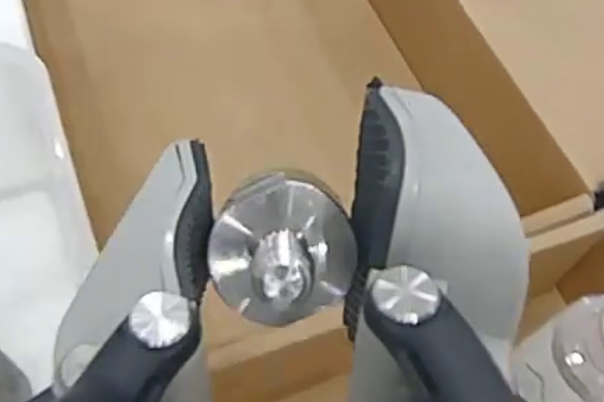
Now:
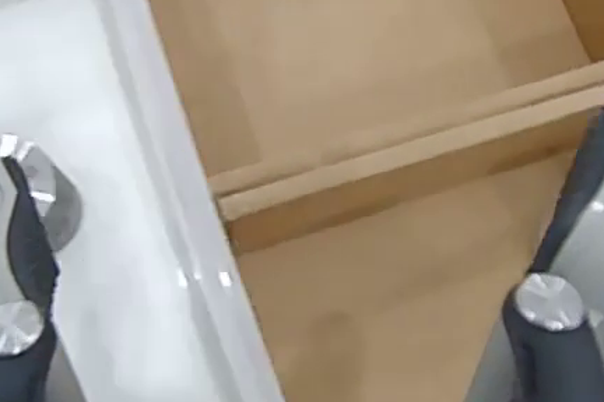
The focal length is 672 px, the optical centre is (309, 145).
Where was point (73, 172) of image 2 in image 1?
[20, 359]
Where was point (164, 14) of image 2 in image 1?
[113, 211]
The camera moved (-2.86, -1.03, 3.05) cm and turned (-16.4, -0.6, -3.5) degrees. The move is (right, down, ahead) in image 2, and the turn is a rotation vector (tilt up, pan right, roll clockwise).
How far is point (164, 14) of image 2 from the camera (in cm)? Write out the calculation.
Same point in image 1: (113, 211)
Lens distortion: small
Corrected for the turn = (113, 211) rotated by (16.4, 0.6, 3.5) degrees = (120, 5)
Disparity in x = 120 - 164 = -44 px
Pixels from centre = 120 - 309 = -189 px
Depth = (focal length * move right - pixels from centre * move ahead) / disparity = (672 * (-2.86) - (-189) * 3.05) / (-44) = (-1921.92 - (-576.45)) / (-44) = -1345.47 / (-44) = 30.6 cm
